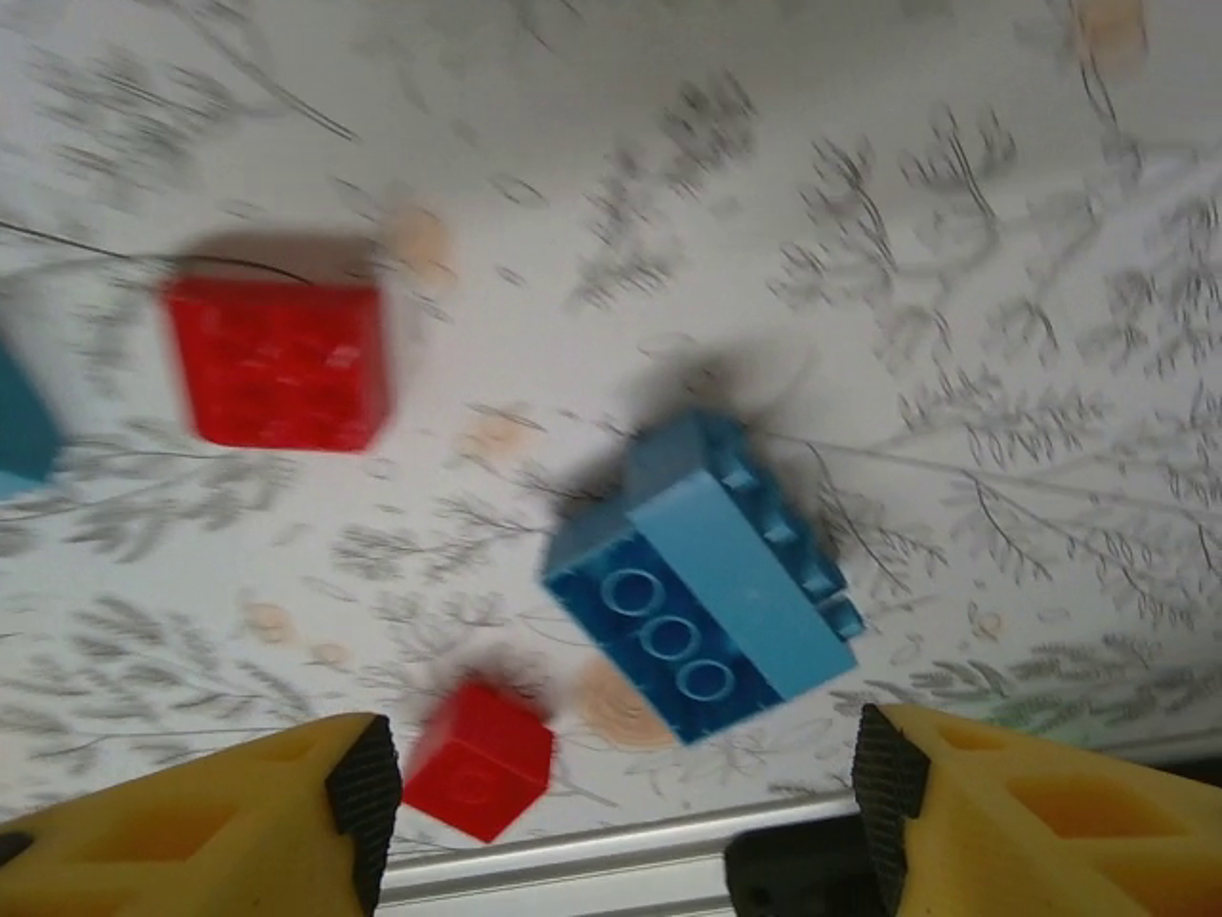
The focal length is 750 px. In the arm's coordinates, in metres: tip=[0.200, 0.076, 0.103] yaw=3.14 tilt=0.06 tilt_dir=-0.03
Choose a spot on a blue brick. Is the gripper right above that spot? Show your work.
Blue brick: at (707, 593)
Going straight down, the gripper lands at: (637, 502)
Error right in the picture ~ 0.015 m
Error up in the picture ~ -0.021 m
Picture right, in the arm's axes = (cos(yaw), sin(yaw)) = (cos(3.14), sin(3.14)) = (-1.000, 0.002)
Picture up, in the arm's axes = (-sin(yaw), cos(yaw)) = (-0.002, -1.000)
Move = error right * picture right + error up * picture up = 0.015 * (-1.000, 0.002) + (-0.021) * (-0.002, -1.000) = (-0.015, 0.021) m
Target = tip + move = (0.200, 0.076) + (-0.015, 0.021) = (0.185, 0.097) m
Length of the move = sqrt((-0.015)**2 + 0.021**2) = 0.026 m
Lined up (within 0.02 m)? 0.026 >= 0.02, so no
